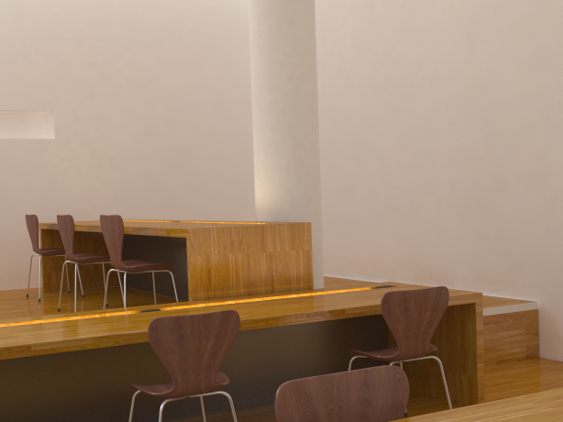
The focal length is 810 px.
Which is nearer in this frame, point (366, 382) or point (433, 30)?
point (366, 382)

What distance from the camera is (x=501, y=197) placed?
580cm

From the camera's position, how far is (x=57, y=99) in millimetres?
7545

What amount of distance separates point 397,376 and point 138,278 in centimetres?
513

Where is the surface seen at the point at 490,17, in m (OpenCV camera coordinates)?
(1.46, -1.35, 5.84)

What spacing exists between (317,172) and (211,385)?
2298mm

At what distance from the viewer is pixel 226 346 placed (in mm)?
3186

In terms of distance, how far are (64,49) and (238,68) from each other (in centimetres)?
186

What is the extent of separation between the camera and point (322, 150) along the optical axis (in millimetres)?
7700

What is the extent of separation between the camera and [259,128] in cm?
517

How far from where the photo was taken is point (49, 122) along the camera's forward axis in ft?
25.2

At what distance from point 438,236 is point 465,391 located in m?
2.20

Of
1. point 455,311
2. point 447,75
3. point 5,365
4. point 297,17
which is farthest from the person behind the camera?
point 447,75

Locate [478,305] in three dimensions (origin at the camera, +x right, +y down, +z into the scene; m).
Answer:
(1.01, 0.48, 4.23)

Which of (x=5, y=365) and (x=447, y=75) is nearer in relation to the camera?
(x=5, y=365)

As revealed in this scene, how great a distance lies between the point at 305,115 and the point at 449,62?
5.30 ft

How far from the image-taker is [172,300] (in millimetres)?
6169

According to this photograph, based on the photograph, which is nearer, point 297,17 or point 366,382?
point 366,382

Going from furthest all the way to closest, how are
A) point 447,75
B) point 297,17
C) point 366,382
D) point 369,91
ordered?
1. point 369,91
2. point 447,75
3. point 297,17
4. point 366,382

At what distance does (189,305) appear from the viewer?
13.4 feet

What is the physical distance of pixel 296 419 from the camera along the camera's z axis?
1909 mm

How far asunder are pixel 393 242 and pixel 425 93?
4.13ft

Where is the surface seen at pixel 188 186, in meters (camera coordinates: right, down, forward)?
(-0.95, -0.25, 8.23)
